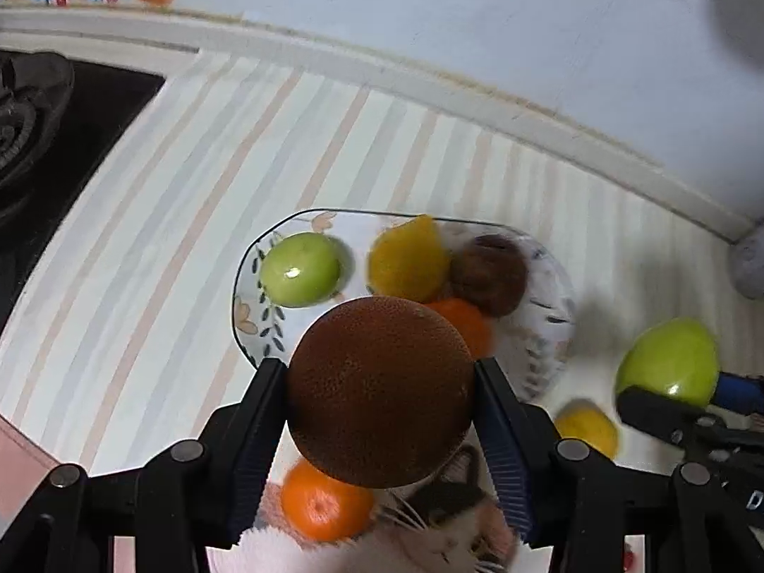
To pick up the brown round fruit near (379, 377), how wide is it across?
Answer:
~46 millimeters.
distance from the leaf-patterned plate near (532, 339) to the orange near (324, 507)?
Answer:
~215 millimeters.
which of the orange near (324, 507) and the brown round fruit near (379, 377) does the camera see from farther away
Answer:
The orange.
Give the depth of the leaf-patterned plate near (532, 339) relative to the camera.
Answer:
~345 millimeters.
